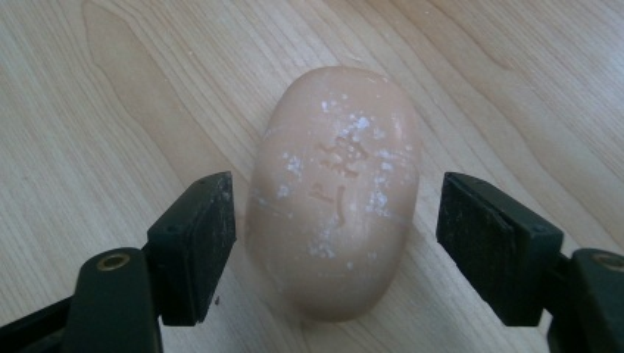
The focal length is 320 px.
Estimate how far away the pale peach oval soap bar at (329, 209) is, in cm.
9.3
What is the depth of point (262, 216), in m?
0.088
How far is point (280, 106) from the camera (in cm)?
9.6
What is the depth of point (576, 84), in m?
0.134
